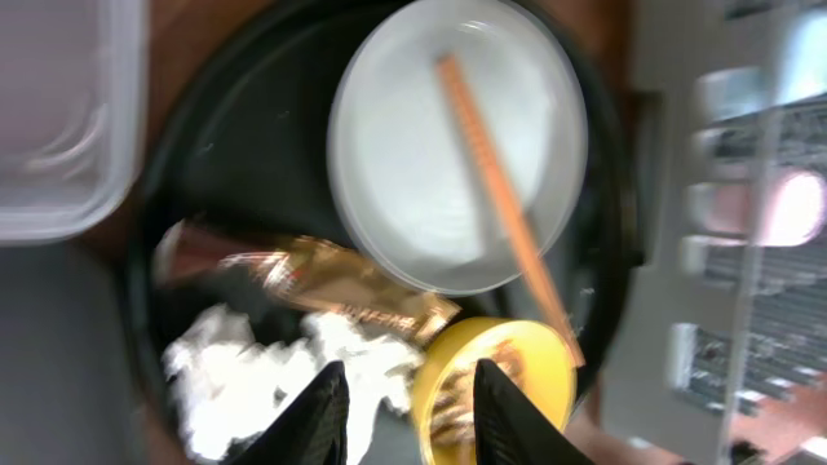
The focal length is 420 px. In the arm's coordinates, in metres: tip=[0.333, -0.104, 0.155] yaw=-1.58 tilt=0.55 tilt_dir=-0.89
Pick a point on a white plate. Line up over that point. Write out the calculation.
White plate: at (415, 206)
Going straight down, the gripper lands at: (298, 267)
Error right in the picture ≈ 0.079 m
Error up in the picture ≈ 0.030 m
Picture right, in the arm's axes = (cos(yaw), sin(yaw)) = (cos(-1.58), sin(-1.58)) = (-0.009, -1.000)
Picture up, in the arm's axes = (-sin(yaw), cos(yaw)) = (1.000, -0.009)
Move = error right · picture right + error up · picture up = 0.079 · (-0.009, -1.000) + 0.030 · (1.000, -0.009) = (0.029, -0.079) m
Target = tip + move = (0.333, -0.104) + (0.029, -0.079) = (0.362, -0.183) m
Distance to move = √(0.029² + (-0.079)²) = 0.084 m
Lined up before moving (within 0.02 m)? 0.084 ≥ 0.02, so no
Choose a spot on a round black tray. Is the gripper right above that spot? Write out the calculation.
Round black tray: at (237, 169)
Going straight down, the gripper lands at: (298, 267)
Error right in the picture ≈ -0.027 m
Error up in the picture ≈ 0.051 m
Picture right, in the arm's axes = (cos(yaw), sin(yaw)) = (cos(-1.58), sin(-1.58)) = (-0.009, -1.000)
Picture up, in the arm's axes = (-sin(yaw), cos(yaw)) = (1.000, -0.009)
Move = error right · picture right + error up · picture up = -0.027 · (-0.009, -1.000) + 0.051 · (1.000, -0.009) = (0.051, 0.027) m
Target = tip + move = (0.333, -0.104) + (0.051, 0.027) = (0.384, -0.077) m
Distance to move = √(0.051² + 0.027²) = 0.058 m
Lined up (within 0.02 m)? 0.058 ≥ 0.02, so no
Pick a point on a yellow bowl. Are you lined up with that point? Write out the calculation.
Yellow bowl: at (538, 342)
Going straight down, the gripper lands at: (298, 267)
Error right in the picture ≈ 0.164 m
Error up in the picture ≈ -0.066 m
Picture right, in the arm's axes = (cos(yaw), sin(yaw)) = (cos(-1.58), sin(-1.58)) = (-0.009, -1.000)
Picture up, in the arm's axes = (-sin(yaw), cos(yaw)) = (1.000, -0.009)
Move = error right · picture right + error up · picture up = 0.164 · (-0.009, -1.000) + (-0.066) · (1.000, -0.009) = (-0.067, -0.163) m
Target = tip + move = (0.333, -0.104) + (-0.067, -0.163) = (0.266, -0.267) m
Distance to move = √((-0.067)² + (-0.163)²) = 0.176 m
Lined up (within 0.02 m)? 0.176 ≥ 0.02, so no
